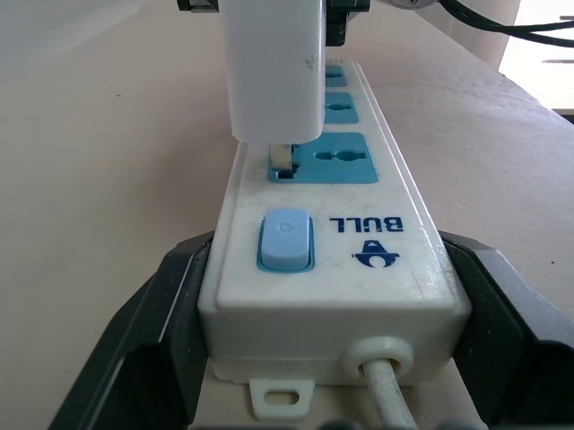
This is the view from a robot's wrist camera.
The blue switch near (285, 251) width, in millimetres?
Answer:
Maybe 11 millimeters.
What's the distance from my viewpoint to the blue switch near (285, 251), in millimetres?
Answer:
I'd estimate 79 millimeters.
